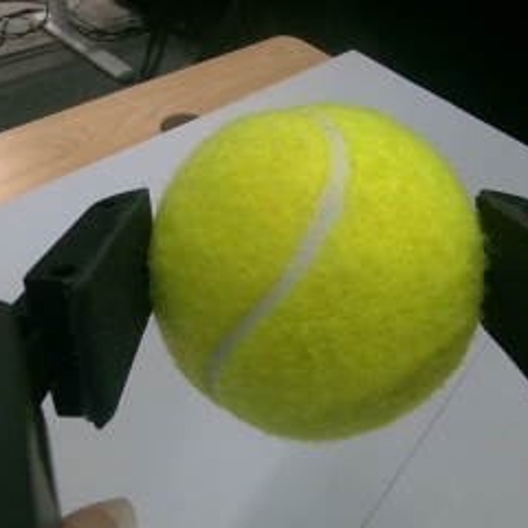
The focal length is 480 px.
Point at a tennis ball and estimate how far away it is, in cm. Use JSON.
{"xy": [315, 269], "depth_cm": 6.8}
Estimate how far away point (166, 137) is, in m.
0.401
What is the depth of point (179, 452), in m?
0.236
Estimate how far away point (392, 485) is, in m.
0.245
